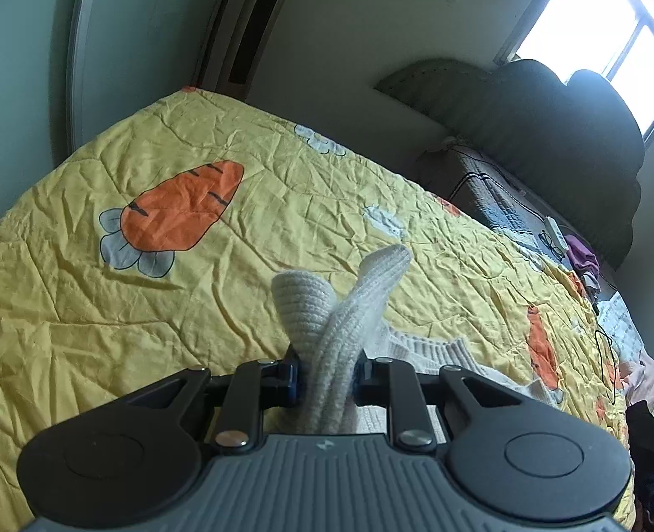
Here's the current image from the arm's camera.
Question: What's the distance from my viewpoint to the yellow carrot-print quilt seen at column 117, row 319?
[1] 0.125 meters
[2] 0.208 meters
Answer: [2]

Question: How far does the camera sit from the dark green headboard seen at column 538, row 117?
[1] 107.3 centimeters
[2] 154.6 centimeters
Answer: [1]

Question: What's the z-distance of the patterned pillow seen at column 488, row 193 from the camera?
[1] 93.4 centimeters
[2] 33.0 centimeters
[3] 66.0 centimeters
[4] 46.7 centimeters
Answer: [1]

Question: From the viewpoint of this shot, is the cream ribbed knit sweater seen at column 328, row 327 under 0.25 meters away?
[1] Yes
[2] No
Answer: [1]

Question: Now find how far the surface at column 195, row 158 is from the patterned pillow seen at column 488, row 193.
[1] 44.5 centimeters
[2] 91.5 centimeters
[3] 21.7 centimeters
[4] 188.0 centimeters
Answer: [2]

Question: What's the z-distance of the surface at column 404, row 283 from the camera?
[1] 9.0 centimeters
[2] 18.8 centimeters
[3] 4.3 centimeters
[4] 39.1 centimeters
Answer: [4]

